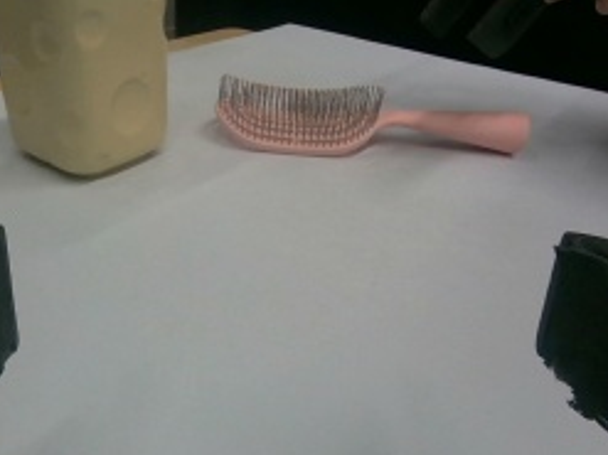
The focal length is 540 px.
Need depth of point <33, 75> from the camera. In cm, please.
The depth is 27.9 cm.
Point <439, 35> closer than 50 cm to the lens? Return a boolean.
True
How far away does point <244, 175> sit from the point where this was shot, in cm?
The camera is 34.1 cm from point <244, 175>.
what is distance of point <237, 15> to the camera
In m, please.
The camera is 1.466 m from point <237, 15>.
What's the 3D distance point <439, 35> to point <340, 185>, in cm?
16.8 cm
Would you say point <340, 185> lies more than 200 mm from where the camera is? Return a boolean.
True
